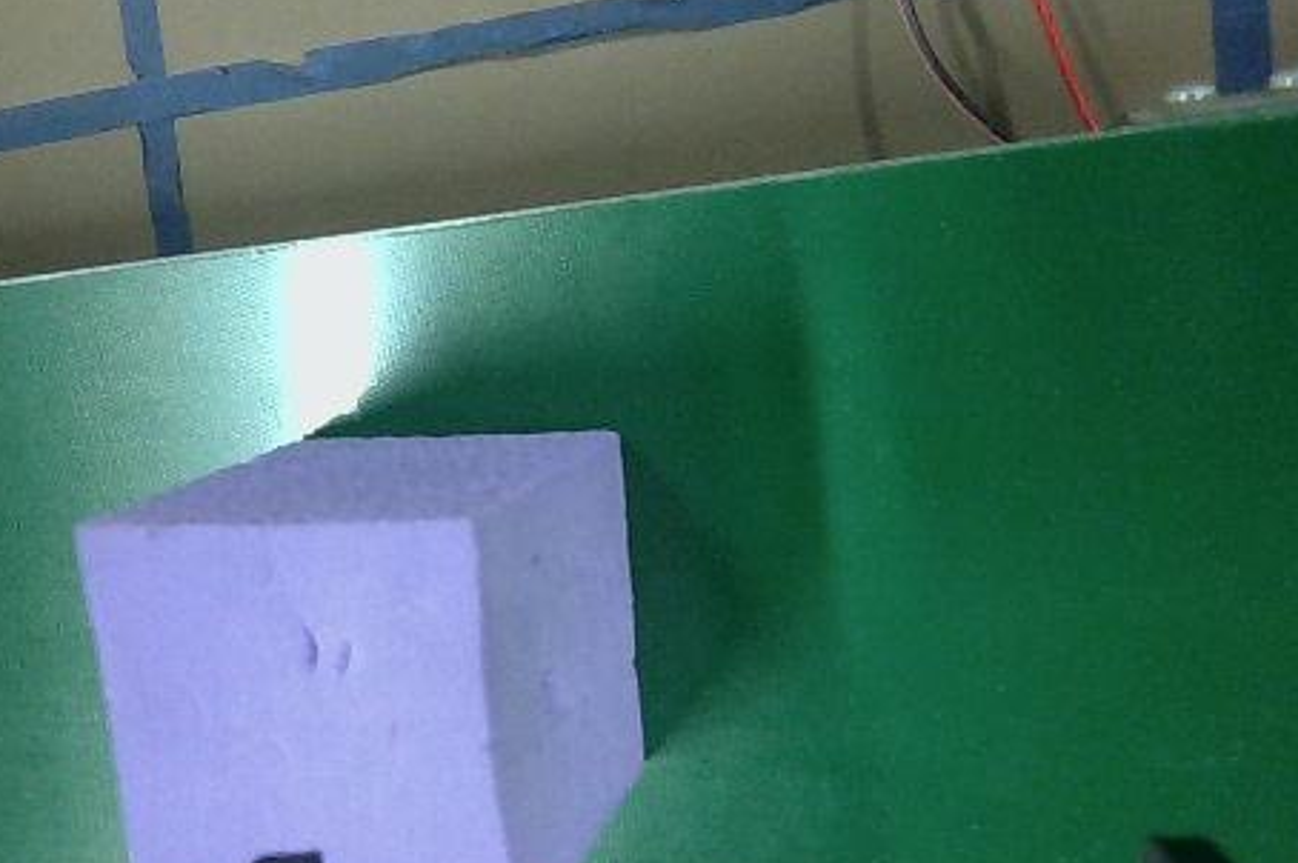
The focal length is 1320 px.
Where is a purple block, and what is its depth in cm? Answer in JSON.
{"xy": [370, 635], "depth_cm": 17.6}
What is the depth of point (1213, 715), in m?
0.201
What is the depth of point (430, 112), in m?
0.295
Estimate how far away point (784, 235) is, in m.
0.209
